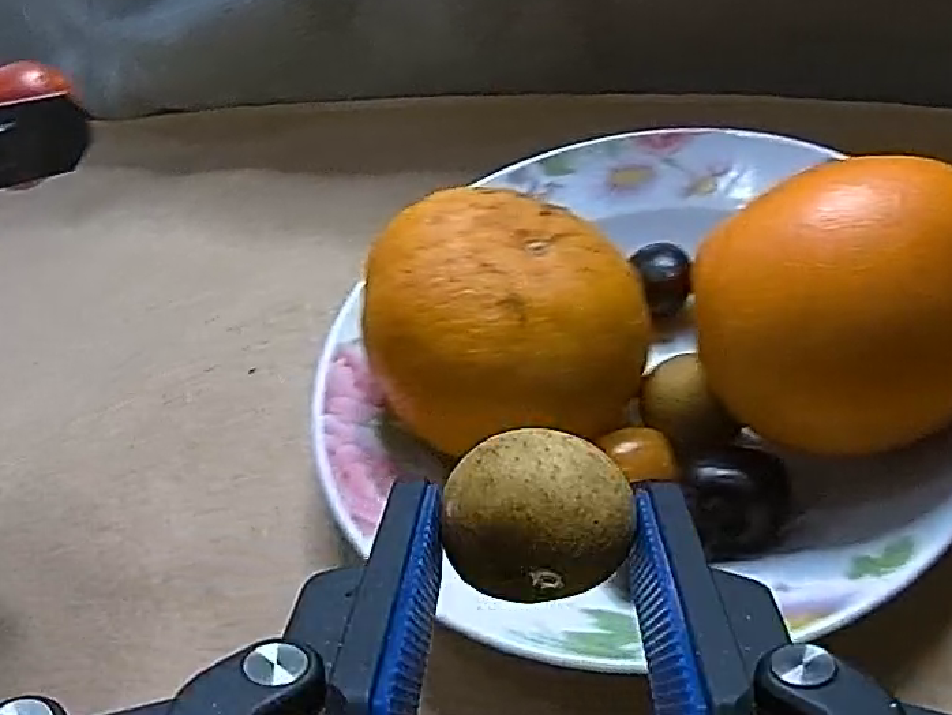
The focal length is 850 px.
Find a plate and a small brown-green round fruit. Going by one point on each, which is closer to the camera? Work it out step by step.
Plate: pixel (904, 538), depth ≈ 15.5 cm
Small brown-green round fruit: pixel (539, 531), depth ≈ 11.2 cm
Depths: 11.2 < 15.5
Closer: small brown-green round fruit
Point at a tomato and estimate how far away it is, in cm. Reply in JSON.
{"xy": [14, 83], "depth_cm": 17.3}
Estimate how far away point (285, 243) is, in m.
0.323
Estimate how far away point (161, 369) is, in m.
0.284
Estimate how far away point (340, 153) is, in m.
0.355
